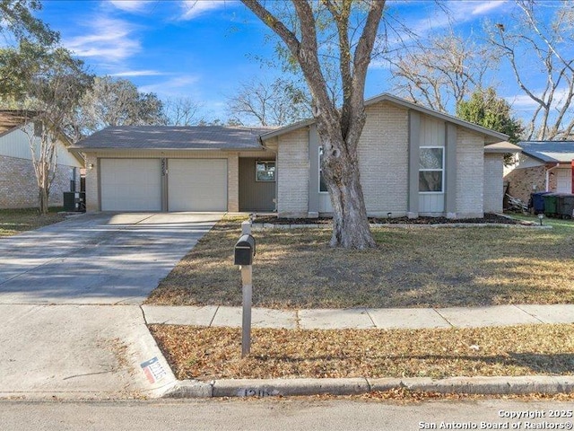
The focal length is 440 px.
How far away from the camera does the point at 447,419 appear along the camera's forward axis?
3377 millimetres

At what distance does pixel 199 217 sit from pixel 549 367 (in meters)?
14.6

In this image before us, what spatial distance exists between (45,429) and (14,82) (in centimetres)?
1917

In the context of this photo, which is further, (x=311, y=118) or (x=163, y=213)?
(x=163, y=213)

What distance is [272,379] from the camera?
389 centimetres

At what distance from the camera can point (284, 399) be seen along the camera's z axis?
12.2ft

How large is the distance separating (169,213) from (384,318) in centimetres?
1496

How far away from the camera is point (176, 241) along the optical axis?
1173 centimetres

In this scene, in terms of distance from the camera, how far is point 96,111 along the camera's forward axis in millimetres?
39750

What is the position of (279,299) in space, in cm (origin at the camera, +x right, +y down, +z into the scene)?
(-11, 122, 633)

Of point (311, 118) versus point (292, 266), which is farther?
point (311, 118)

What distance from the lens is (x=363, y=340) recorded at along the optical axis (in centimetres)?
478

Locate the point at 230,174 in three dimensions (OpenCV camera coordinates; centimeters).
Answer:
(-253, -182, 1944)

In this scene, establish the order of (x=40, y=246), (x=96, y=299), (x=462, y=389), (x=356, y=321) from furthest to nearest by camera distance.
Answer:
(x=40, y=246) → (x=96, y=299) → (x=356, y=321) → (x=462, y=389)

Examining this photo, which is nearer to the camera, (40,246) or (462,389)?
(462,389)

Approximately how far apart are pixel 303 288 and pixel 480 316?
8.32 ft

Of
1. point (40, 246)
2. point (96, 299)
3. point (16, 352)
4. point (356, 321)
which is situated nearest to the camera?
point (16, 352)

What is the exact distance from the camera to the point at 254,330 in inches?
201

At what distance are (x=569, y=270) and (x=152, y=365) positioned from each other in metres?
7.49

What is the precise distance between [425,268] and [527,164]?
56.4 feet

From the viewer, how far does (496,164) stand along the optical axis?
754 inches

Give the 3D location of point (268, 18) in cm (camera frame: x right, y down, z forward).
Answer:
(-38, -404, 897)

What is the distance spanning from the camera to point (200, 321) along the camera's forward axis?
18.0 ft
